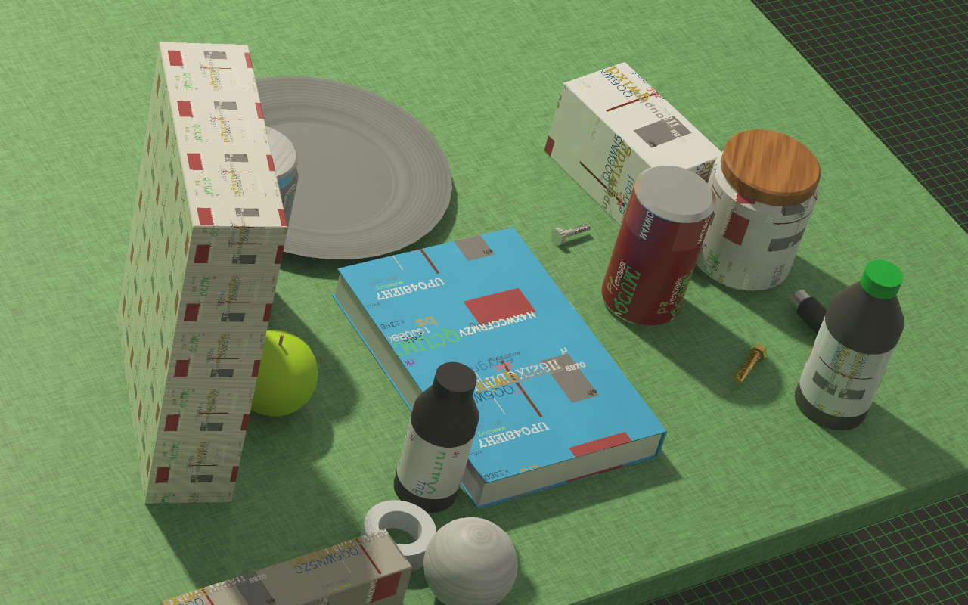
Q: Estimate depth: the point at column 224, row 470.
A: 1.93 meters
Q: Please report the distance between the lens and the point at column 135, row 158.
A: 2.21 meters
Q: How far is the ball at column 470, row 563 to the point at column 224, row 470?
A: 0.19 meters
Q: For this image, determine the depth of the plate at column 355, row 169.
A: 2.25 meters
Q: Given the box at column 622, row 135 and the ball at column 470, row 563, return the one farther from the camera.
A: the box
